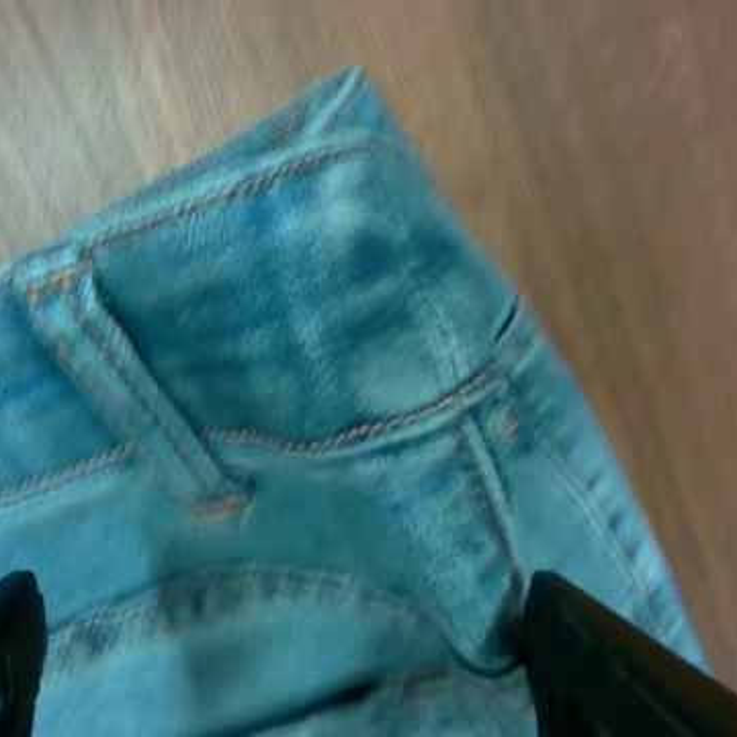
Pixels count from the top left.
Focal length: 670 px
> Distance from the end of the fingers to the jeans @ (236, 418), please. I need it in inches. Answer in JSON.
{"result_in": 3.6}
